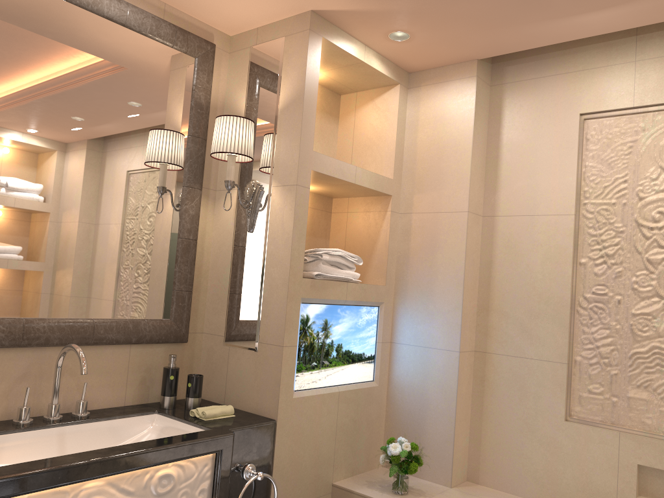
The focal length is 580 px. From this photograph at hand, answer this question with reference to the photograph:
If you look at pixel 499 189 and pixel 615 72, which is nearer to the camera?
pixel 615 72

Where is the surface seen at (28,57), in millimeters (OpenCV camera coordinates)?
(-1025, -648, 1944)

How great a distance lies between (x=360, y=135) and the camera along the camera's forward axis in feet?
9.79

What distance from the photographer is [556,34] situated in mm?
2379

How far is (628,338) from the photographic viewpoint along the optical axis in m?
2.33

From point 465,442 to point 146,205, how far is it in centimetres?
177

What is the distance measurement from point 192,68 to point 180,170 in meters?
0.45

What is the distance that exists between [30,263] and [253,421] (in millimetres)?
968

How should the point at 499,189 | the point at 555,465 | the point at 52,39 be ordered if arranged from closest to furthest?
the point at 52,39 < the point at 555,465 < the point at 499,189

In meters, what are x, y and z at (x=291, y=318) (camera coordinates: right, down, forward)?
(-0.16, 0.27, 2.28)

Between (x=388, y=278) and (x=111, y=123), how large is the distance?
56.0 inches

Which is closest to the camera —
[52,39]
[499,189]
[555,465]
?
[52,39]

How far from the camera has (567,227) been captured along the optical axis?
2.50 m

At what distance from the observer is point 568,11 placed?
2.19 metres

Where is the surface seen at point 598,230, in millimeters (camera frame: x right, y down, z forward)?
(1132, -79, 2445)

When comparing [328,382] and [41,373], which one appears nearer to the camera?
[41,373]

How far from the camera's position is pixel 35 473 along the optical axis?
4.83 feet

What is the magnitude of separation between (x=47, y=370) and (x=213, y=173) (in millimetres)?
1060

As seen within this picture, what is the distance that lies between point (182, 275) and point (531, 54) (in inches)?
74.1

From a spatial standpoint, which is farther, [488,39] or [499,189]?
[499,189]

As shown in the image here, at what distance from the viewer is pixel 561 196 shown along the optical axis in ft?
8.30

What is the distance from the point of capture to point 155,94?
7.63ft

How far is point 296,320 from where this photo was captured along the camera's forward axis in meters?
2.30
